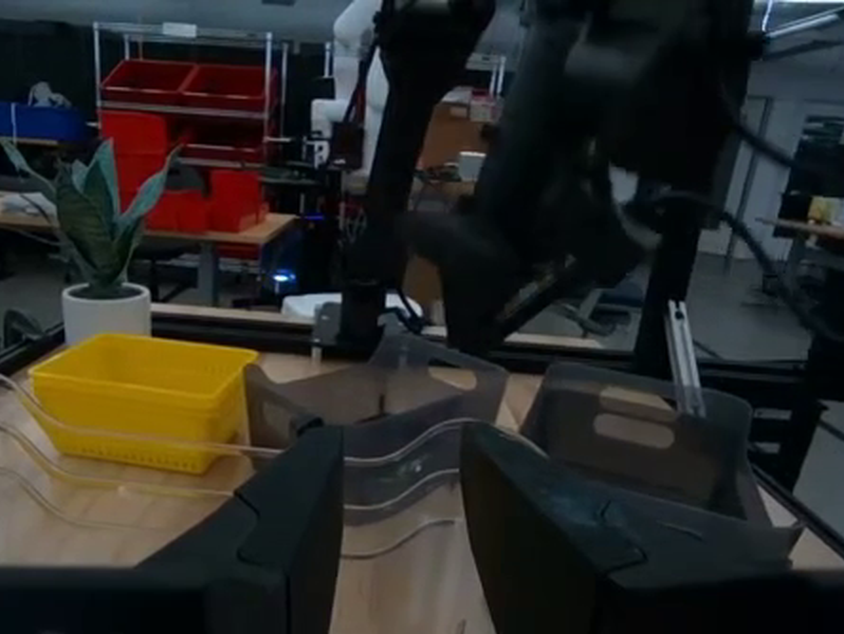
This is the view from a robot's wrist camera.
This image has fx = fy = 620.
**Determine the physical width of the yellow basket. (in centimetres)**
16.6 cm

